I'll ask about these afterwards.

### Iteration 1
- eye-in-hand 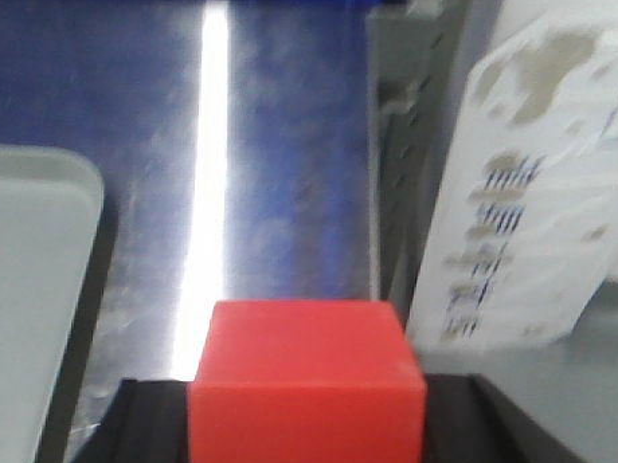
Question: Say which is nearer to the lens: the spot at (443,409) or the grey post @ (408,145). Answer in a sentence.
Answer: It looks like the spot at (443,409) is nearer.

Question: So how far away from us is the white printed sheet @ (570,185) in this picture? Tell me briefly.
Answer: Depth: 873 mm.


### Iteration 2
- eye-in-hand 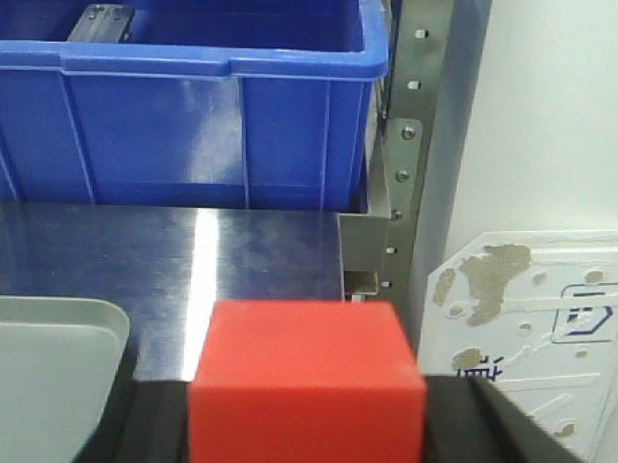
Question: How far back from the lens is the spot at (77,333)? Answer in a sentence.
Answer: It's roughly 418 mm from the lens.

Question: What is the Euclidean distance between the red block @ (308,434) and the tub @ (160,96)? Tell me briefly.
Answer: About 452 mm apart.

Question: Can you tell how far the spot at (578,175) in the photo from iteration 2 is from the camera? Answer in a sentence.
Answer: It's roughly 785 mm from the lens.

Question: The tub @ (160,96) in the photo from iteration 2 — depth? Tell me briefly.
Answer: Around 504 mm.

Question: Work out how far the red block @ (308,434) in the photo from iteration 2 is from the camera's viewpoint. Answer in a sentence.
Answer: It's 86 mm away.

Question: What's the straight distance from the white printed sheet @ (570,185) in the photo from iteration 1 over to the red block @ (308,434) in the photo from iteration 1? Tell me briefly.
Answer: approx 859 mm

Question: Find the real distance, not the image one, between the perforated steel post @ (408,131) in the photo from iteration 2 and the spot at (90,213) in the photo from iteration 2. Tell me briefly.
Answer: About 317 mm, straight-line.

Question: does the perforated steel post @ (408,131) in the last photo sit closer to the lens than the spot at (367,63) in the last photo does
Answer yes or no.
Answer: no

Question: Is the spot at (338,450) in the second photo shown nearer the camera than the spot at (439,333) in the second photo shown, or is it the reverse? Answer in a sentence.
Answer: That's the spot at (338,450) in the second photo shown.

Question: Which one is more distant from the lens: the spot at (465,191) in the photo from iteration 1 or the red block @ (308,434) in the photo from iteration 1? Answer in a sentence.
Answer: The spot at (465,191) in the photo from iteration 1 is the more distant one.

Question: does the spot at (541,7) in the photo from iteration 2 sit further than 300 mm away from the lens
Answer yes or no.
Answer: yes

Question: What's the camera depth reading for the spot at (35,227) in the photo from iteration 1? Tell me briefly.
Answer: Estimated at 329 mm.

